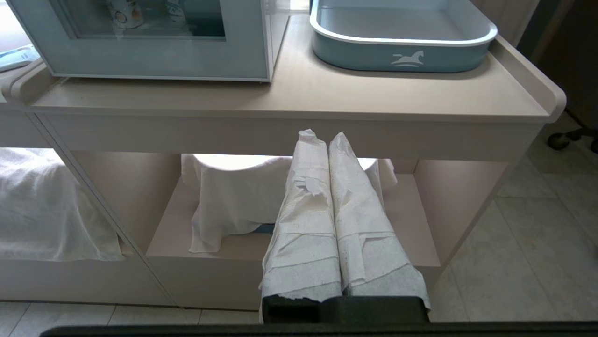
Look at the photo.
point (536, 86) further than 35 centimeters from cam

Yes.

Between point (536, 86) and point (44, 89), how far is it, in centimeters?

roughly 82.7 centimeters

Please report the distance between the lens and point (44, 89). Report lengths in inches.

About 20.3 inches.

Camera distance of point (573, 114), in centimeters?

The camera is 192.5 centimeters from point (573, 114).

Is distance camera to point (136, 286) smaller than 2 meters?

Yes.

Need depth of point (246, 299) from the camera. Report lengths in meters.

That's 1.031 meters.

